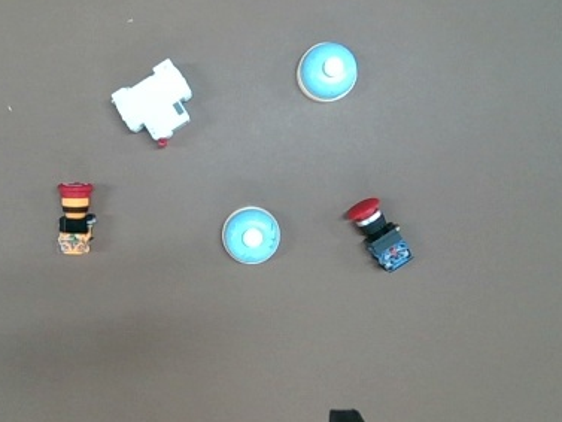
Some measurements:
Working up from the photo's lower edge, would the red-capped pushbutton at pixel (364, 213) be met sooner than the glossy blue dome-shaped bell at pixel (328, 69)?
A. yes B. no
-> A.
In standard image coordinates, where y grows downward, which of the red-capped pushbutton or the glossy blue dome-shaped bell has the larger y value?
A. the red-capped pushbutton B. the glossy blue dome-shaped bell
-> A.
